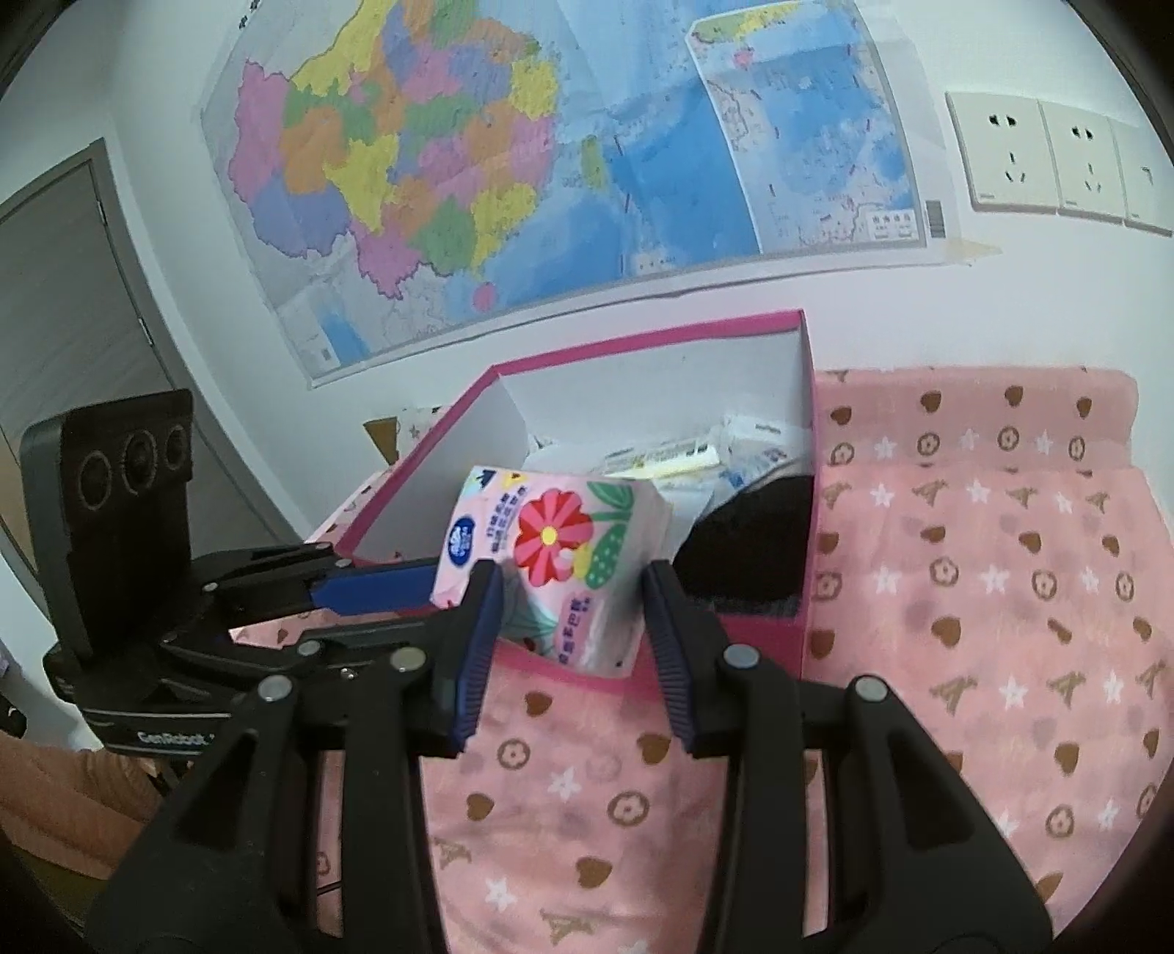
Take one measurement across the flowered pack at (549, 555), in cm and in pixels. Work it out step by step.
Actual size ≈ 4.8 cm
Opposite edges: (527, 647), (569, 476)
Size in the image = √((569 - 527)² + (647 - 476)²) = 176 px
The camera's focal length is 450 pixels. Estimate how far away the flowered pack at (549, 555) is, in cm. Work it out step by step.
Distance = focal length · actual size / size in the image = 450 · 4.8 / 176 = 12.3 cm
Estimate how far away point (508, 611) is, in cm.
12.0
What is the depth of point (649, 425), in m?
0.403
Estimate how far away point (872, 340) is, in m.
0.284
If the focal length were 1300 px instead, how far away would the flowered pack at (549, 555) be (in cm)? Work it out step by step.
Distance = focal length · actual size / size in the image = 1300 · 4.8 / 176 = 35.5 cm
